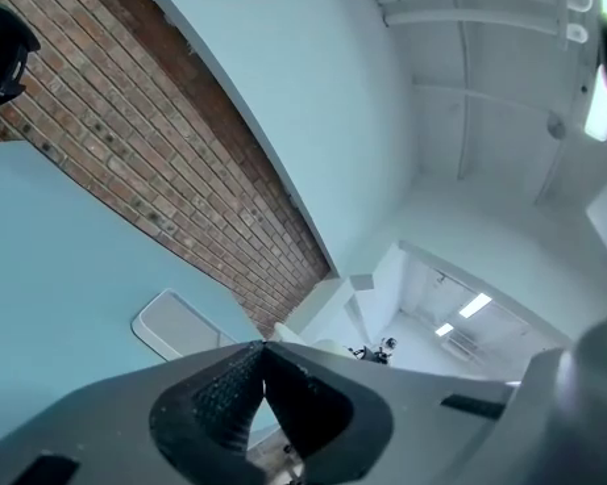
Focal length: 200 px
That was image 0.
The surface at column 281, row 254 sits 1.43 meters from the camera.
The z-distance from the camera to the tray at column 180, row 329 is 0.38 meters.
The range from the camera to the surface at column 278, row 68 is 0.70 meters.
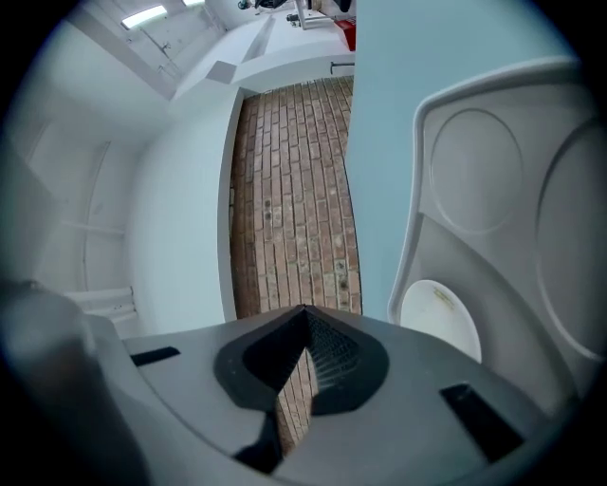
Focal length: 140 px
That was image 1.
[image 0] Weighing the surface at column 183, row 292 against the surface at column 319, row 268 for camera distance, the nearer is the surface at column 183, row 292.
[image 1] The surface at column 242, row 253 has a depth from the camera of 0.80 meters.
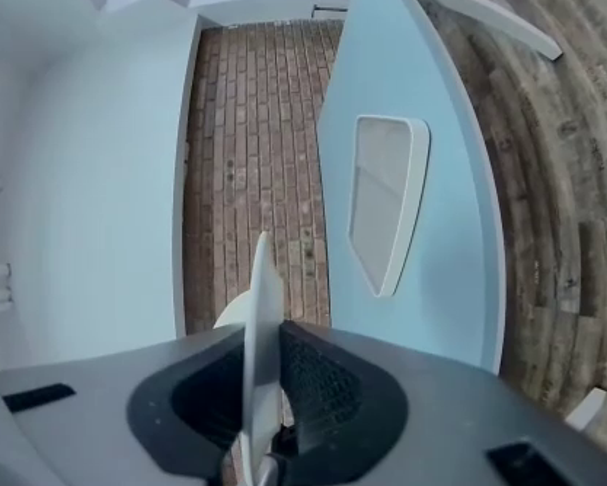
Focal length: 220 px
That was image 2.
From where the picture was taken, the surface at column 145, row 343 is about 0.83 meters away.
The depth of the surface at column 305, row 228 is 1.04 meters.
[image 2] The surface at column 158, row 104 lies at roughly 0.86 meters from the camera.
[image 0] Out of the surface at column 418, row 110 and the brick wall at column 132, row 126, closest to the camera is the brick wall at column 132, row 126.
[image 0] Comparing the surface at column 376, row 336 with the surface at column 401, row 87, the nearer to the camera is the surface at column 401, row 87.
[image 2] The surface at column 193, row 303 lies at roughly 0.99 meters from the camera.
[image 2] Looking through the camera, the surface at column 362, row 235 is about 0.52 meters away.
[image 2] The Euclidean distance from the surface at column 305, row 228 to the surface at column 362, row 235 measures 0.54 meters.
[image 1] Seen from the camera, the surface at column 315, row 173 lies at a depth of 0.75 meters.
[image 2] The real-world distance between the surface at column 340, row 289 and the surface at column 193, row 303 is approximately 0.71 meters.
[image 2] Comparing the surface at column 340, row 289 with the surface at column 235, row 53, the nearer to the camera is the surface at column 340, row 289.
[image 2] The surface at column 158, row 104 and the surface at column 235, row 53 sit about 0.61 meters from each other.
